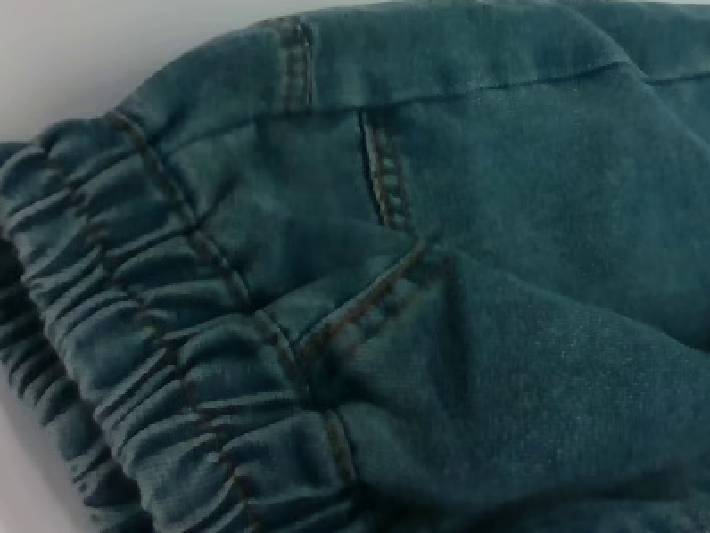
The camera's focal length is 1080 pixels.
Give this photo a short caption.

Denim garment with gathered elastic band

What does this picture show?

A close-up of a blue-green denim garment with a gathered elastic band and brown stitching, lying on a pale surface.

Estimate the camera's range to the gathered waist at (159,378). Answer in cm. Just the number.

23.0

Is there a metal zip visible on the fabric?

No, there is no metal zip in view.

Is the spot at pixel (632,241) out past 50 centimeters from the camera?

no

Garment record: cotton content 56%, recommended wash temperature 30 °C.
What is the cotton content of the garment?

56%

